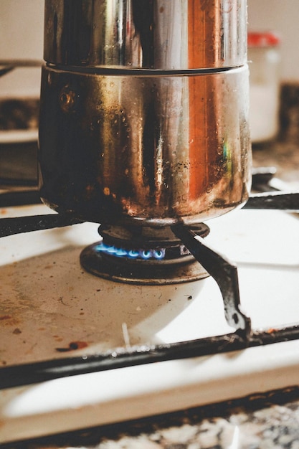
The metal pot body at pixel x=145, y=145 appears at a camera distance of 16.5 in.
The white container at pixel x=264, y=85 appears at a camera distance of 31.3 in.
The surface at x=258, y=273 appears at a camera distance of 18.5 in.
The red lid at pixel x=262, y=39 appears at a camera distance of 31.0 in.
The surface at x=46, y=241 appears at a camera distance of 20.4 in.
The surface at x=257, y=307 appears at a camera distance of 16.9 in.
